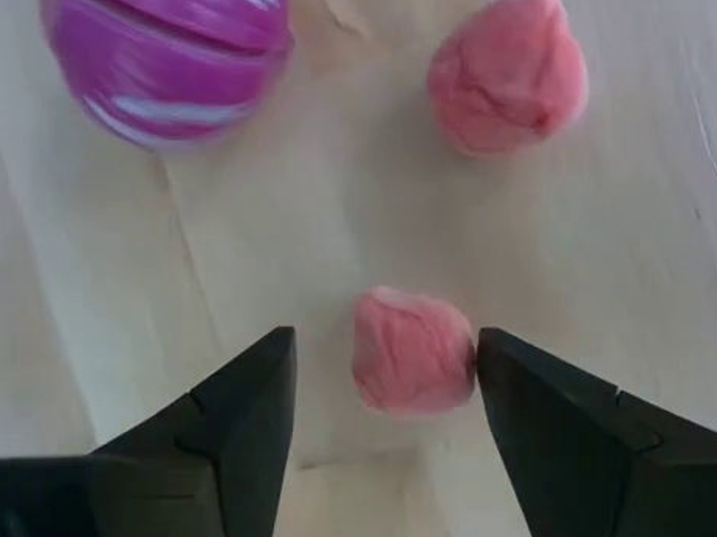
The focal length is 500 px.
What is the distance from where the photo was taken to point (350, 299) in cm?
13.1

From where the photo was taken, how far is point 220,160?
13.3 centimetres

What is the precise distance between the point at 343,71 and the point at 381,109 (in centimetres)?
1.4

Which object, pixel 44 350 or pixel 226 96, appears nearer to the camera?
pixel 226 96

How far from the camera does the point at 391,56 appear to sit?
12.2 centimetres

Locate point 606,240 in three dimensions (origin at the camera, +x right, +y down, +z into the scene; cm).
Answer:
(5.7, -0.6, 11.6)

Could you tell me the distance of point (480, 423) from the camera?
128mm

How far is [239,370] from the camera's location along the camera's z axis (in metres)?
0.08

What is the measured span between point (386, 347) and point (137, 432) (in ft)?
0.19

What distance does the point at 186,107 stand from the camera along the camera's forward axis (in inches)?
3.83

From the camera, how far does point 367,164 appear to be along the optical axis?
12.6 cm

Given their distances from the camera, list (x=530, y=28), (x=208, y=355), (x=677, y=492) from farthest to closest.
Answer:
(x=208, y=355)
(x=530, y=28)
(x=677, y=492)

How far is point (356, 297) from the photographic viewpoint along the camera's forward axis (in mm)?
131

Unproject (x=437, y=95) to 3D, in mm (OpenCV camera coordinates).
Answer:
(16, -35, 102)

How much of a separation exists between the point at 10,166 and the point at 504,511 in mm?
168

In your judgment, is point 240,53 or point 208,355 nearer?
point 240,53

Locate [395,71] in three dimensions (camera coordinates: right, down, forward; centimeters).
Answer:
(0.9, -4.8, 12.2)

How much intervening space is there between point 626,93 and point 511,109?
0.119 feet

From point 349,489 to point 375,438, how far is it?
1.8 centimetres

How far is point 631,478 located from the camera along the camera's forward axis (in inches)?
2.42

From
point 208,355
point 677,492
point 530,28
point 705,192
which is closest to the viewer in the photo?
point 677,492

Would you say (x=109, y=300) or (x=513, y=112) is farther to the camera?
(x=109, y=300)
